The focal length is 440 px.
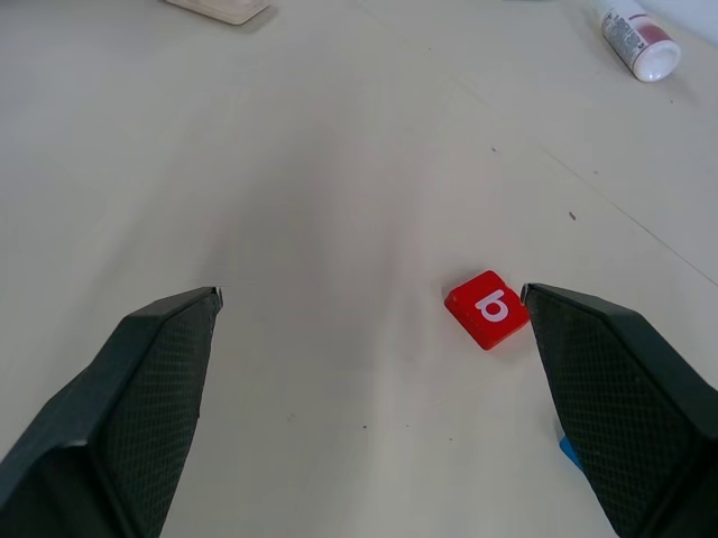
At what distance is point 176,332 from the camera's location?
0.08 m

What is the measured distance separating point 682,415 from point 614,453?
0.64 inches

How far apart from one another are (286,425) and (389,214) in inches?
5.54

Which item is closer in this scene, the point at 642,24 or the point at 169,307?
the point at 169,307

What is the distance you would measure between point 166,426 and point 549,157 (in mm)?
335

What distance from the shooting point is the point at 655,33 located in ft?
1.36

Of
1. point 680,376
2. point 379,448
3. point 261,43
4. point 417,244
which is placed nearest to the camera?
point 680,376

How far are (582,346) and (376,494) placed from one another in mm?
113

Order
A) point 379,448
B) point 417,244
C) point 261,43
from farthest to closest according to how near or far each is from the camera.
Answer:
point 261,43 > point 417,244 > point 379,448

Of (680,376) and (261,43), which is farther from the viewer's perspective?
(261,43)

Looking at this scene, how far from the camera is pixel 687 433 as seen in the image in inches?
2.21

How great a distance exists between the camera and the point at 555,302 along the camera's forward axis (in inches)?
3.48

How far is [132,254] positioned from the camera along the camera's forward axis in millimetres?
211

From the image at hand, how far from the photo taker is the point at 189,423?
0.08 metres

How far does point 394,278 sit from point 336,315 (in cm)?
4.0

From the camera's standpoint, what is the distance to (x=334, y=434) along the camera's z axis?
0.570ft

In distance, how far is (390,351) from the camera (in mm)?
204

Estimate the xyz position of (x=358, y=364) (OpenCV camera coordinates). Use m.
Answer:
(0.002, 0.043, 0.197)

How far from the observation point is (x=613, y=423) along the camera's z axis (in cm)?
7.0

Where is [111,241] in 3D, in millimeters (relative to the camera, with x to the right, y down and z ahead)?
(-118, -14, 215)

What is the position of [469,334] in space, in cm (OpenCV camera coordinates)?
(5.7, 3.2, 21.7)

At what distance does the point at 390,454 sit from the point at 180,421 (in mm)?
115

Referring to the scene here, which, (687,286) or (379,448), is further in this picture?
(687,286)
